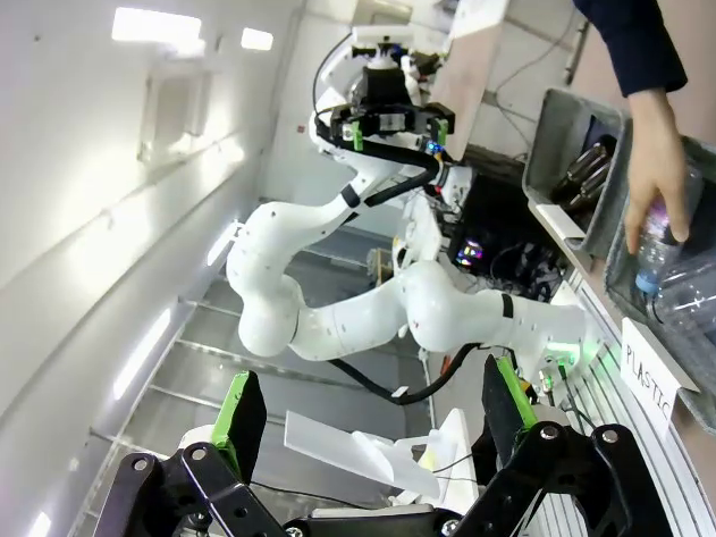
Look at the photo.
(1) Estimate depth: point 144,296.
Solution: 285.5 centimetres
(2) Guess how far point 458,336 is from the lens.
Solution: 74.7 centimetres
(3) What's the camera's distance to point 555,395?
Solution: 78.4 centimetres
(4) Find the depth of point 68,40.
Solution: 140.0 centimetres
(5) Estimate depth: point 478,460.
Solution: 97.0 centimetres
(6) How far do you reckon point 458,336 is from point 68,40?
Solution: 209.2 centimetres
(7) From where this photo was taken, how far away is point 690,282?
Solution: 38.7 centimetres
